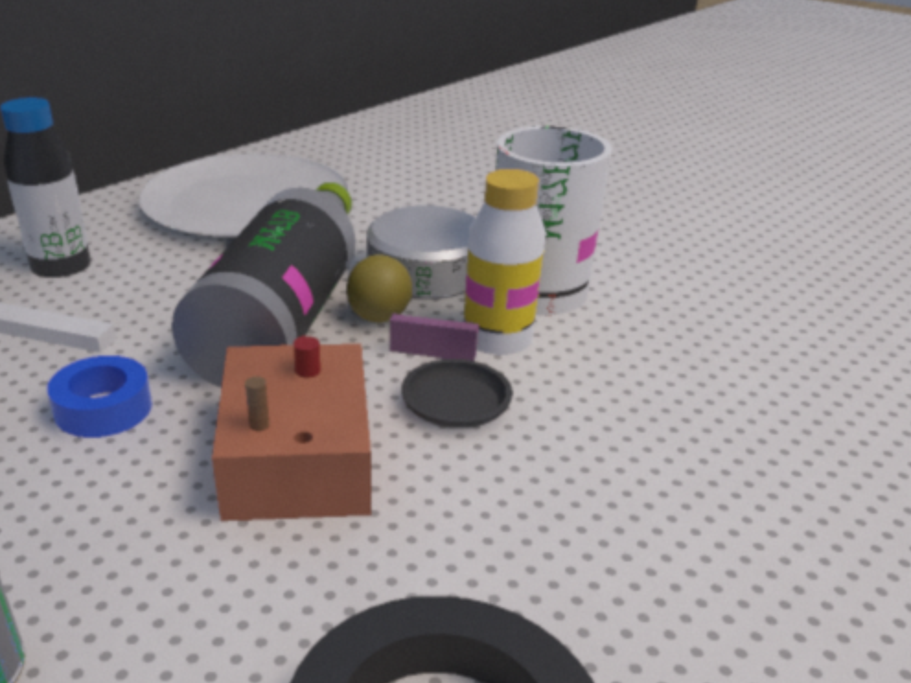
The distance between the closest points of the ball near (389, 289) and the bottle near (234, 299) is 6 mm.
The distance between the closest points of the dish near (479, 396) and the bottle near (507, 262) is 26 mm.
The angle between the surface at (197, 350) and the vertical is 0 degrees.
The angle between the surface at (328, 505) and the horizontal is 90 degrees.
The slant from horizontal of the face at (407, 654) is 90 degrees.
